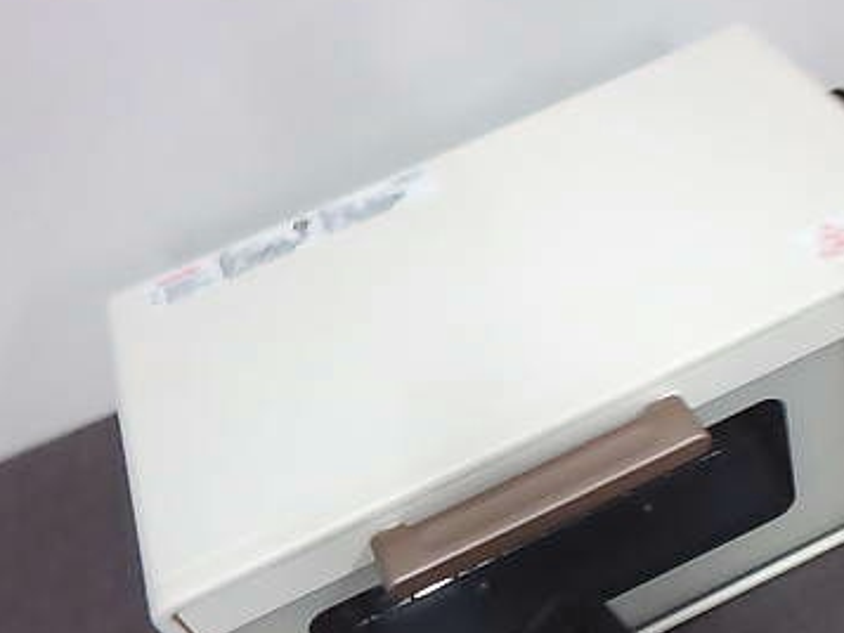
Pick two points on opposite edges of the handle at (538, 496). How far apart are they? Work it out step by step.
Real size ~ 13.3 cm
Endpoints: (380, 571), (699, 421)
Size in pixels = sqrt((699 - 380)**2 + (571 - 421)**2) = 353 px
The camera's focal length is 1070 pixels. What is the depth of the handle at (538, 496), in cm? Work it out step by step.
Depth = focal length * real size / size in pixels = 1070 * 13.3 / 353 = 40.3 cm
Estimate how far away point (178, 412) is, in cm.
46.2
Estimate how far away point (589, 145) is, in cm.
51.9
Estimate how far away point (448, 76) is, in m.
0.72
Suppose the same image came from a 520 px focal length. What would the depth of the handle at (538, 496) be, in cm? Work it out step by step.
Depth = focal length * real size / size in pixels = 520 * 13.3 / 353 = 19.6 cm
